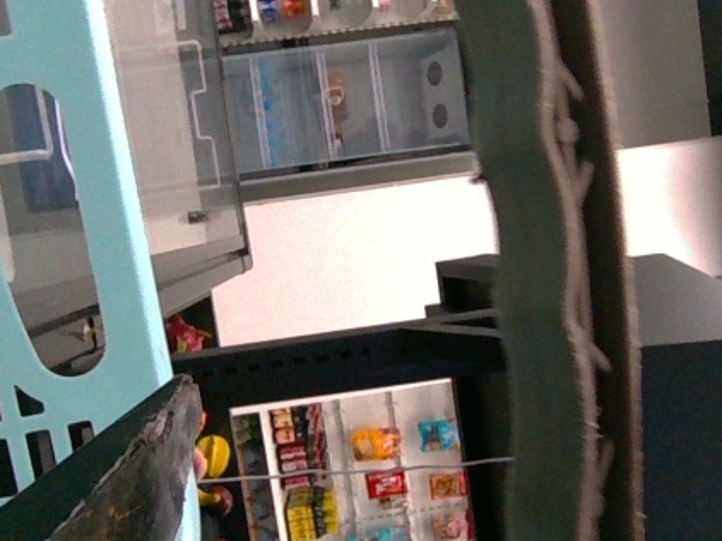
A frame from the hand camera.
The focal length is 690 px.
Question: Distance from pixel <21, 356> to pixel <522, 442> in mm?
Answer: Around 232 millimeters.

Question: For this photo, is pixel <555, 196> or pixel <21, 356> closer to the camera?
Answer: Should be pixel <555, 196>.

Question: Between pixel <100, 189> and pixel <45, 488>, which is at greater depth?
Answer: Pixel <100, 189>.

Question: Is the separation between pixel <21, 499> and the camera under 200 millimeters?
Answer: yes

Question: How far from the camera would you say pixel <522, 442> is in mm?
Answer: Somewhere near 81 millimeters.

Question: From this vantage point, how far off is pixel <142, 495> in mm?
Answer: Maybe 84 millimeters.

